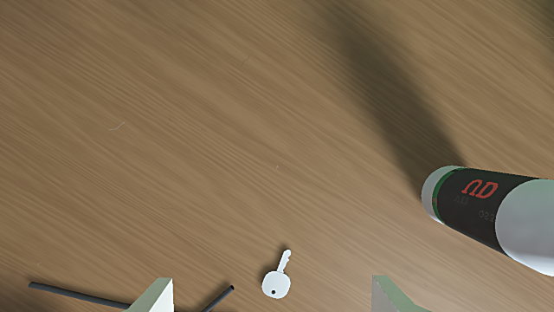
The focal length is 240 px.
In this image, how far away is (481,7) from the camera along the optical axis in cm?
21.1

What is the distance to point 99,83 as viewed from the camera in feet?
0.69

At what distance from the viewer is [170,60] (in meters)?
0.21

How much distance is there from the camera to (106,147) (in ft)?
0.70

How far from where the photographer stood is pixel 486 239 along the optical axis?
0.16 meters

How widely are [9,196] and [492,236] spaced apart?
0.38 m

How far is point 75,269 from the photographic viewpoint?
0.22m

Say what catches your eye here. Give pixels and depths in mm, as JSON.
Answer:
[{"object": "bottle", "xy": [496, 211], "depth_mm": 148}, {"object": "key", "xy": [277, 278], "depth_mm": 221}]

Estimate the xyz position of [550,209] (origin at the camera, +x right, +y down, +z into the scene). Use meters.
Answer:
(0.145, 0.028, 0.127)

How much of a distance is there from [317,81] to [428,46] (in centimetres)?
10.3

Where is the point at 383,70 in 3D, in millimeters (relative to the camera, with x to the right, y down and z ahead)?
(95, -76, 213)

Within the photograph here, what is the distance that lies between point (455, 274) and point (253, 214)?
201 millimetres

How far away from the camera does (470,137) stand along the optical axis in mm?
219

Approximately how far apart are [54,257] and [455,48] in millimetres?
412

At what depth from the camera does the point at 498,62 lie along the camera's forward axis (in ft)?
0.70
